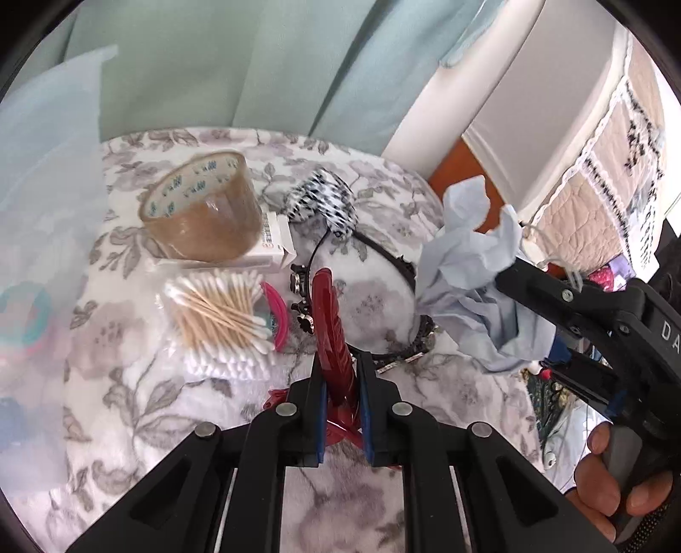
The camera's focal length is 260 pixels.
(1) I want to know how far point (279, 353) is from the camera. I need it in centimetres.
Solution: Looks like 17.1 centimetres.
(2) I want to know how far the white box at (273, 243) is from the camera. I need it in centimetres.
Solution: Looks like 19.0 centimetres.
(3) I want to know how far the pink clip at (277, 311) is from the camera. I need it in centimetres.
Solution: Looks like 18.5 centimetres.
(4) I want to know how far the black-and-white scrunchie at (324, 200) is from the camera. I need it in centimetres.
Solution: Looks like 19.3 centimetres.
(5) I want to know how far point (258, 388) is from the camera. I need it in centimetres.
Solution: Looks like 15.4 centimetres.
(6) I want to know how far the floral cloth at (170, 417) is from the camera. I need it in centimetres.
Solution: Looks like 12.2 centimetres.
